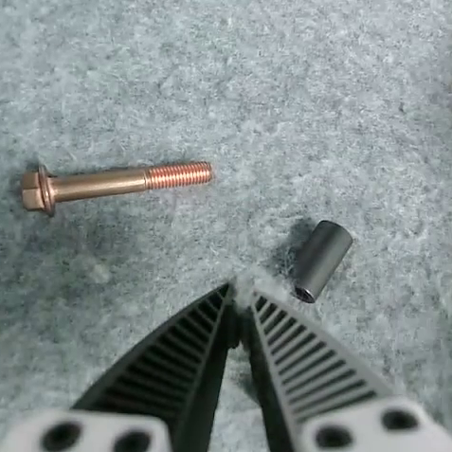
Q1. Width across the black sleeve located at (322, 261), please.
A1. 0.7 inches

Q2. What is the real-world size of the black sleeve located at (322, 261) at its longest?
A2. 1.4 inches

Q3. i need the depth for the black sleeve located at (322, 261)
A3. 7.2 inches

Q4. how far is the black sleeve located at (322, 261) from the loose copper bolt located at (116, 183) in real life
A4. 3.6 inches

